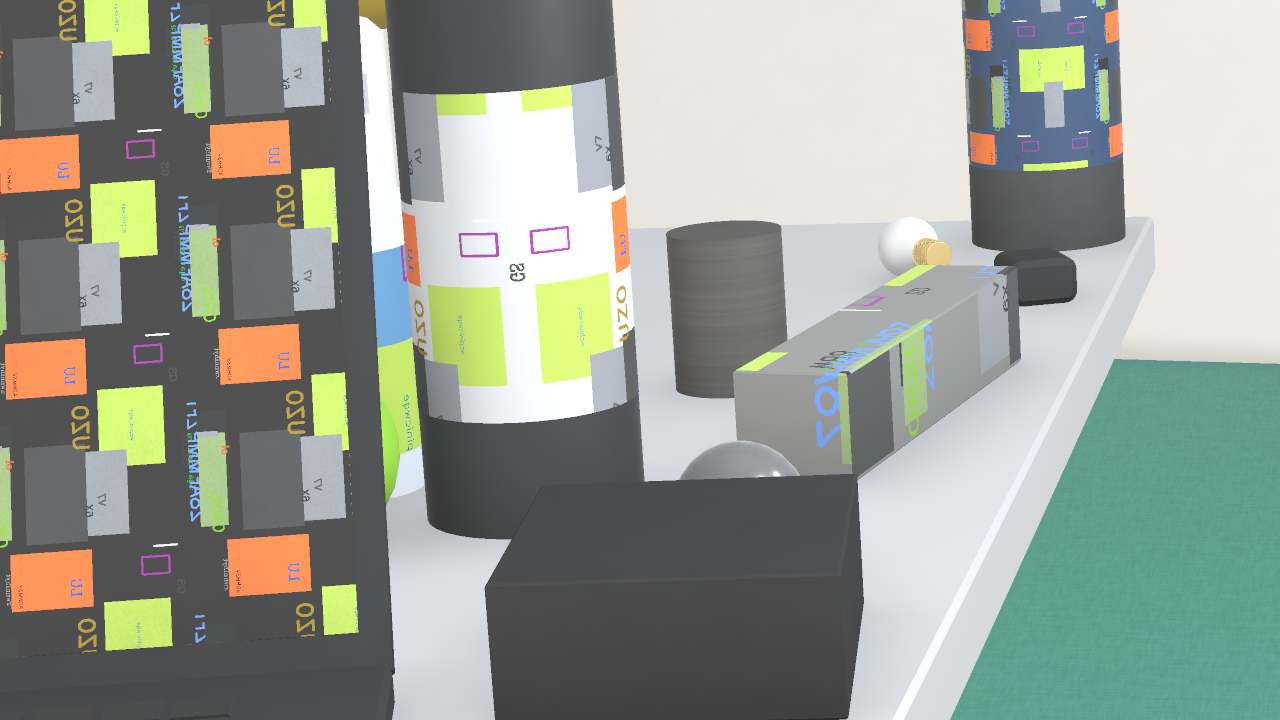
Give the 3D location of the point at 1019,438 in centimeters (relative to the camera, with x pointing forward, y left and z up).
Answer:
(110.7, -13.9, -2.9)

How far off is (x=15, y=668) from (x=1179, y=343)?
12.712 ft

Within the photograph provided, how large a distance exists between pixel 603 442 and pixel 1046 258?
387mm

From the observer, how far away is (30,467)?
85.8 centimetres

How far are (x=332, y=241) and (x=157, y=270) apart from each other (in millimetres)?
51

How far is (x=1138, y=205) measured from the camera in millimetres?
4571

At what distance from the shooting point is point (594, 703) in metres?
0.817

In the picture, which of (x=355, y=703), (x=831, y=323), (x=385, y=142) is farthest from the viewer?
(x=385, y=142)

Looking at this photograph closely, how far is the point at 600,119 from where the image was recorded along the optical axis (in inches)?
39.44

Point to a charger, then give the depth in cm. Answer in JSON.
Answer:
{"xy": [1041, 275], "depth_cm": 134.2}

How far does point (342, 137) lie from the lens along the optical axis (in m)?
0.880

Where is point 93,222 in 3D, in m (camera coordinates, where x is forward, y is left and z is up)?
(0.874, 0.158, 0.040)

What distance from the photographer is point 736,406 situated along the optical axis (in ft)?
3.500

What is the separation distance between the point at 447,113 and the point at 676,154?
3899 mm

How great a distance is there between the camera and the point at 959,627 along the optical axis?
91.0cm

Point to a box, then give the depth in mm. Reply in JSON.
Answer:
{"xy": [680, 601], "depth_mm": 808}

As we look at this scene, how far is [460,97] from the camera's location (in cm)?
98.6

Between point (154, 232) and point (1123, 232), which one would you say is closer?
point (154, 232)

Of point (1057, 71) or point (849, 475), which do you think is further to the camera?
point (1057, 71)
